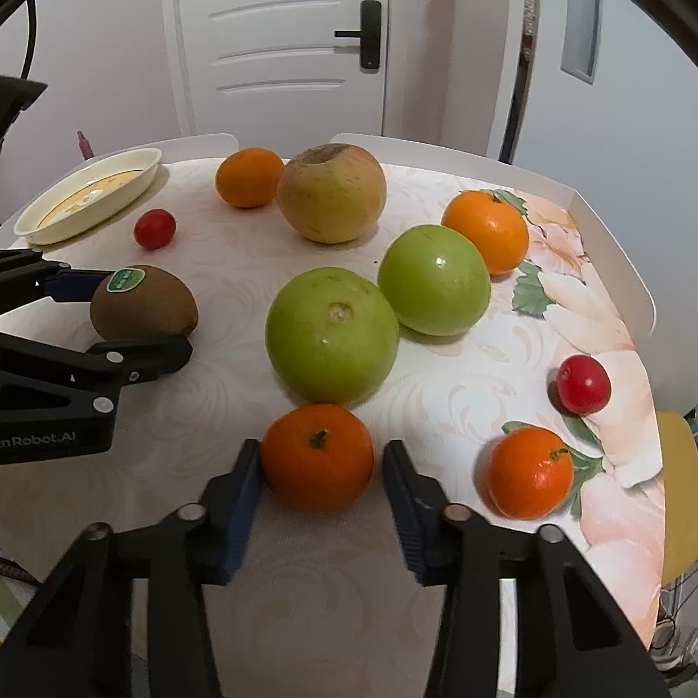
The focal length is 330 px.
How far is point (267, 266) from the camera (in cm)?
19.5
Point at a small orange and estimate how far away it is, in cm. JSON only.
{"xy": [315, 451], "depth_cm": 9.8}
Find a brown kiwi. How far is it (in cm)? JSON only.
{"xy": [160, 306], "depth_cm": 13.7}
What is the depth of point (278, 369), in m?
0.121
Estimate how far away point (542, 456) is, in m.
0.092
